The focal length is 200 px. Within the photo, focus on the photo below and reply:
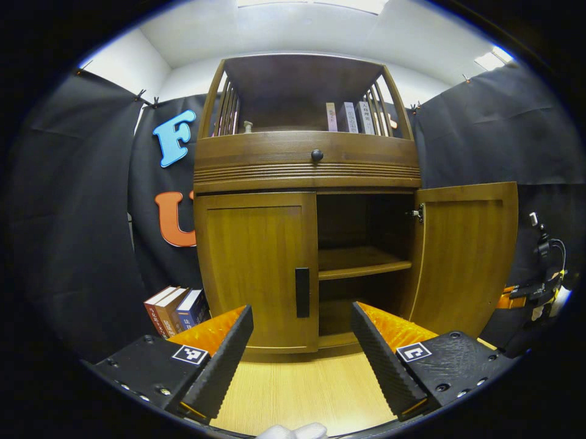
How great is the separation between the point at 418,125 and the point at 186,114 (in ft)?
4.71

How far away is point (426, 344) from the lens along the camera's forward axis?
0.06 meters

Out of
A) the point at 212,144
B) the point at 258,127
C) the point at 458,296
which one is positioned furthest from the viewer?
the point at 258,127

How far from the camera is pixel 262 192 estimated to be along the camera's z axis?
39.7 cm

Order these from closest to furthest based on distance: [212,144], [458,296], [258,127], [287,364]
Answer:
1. [458,296]
2. [212,144]
3. [287,364]
4. [258,127]

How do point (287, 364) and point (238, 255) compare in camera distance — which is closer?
point (238, 255)

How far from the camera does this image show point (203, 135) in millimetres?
399

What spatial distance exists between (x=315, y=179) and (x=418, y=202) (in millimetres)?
261

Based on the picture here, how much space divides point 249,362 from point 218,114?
900mm

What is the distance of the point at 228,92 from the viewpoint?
520 millimetres

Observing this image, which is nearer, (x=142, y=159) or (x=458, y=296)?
(x=458, y=296)

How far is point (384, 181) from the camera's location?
40.3 cm

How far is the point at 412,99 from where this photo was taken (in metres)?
0.97

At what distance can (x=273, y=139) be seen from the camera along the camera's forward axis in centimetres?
39.7

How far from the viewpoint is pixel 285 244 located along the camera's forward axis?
0.41 metres

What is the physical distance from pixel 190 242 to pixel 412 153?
3.048ft

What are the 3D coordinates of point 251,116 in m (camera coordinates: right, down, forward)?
(-0.190, -0.513, 0.737)

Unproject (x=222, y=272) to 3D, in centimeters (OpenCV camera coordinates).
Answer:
(-15.9, 13.4, 40.3)

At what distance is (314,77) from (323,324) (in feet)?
3.34

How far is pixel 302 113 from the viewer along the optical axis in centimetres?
74.6

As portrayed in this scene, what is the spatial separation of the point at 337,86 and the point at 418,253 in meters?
0.73

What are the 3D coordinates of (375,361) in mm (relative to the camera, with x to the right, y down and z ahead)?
(47, 96, 78)

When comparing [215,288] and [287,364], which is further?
[287,364]
